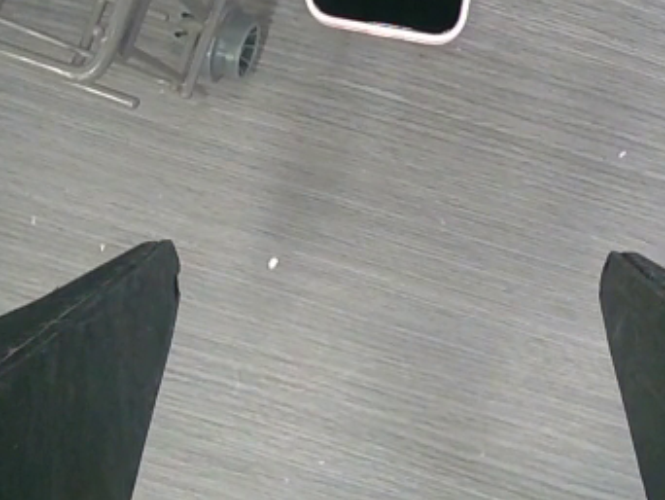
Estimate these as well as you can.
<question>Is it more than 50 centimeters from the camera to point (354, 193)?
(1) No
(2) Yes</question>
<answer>1</answer>
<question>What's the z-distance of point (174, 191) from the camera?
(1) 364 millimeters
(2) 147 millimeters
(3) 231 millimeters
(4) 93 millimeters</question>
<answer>1</answer>
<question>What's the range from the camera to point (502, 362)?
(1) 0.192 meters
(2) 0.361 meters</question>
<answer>2</answer>
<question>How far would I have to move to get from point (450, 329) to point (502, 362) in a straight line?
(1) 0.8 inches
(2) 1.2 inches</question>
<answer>2</answer>
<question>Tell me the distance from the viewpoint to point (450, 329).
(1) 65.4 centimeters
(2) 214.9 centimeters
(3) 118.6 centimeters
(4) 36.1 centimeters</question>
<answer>4</answer>
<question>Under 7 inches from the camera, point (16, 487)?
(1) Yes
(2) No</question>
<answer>1</answer>
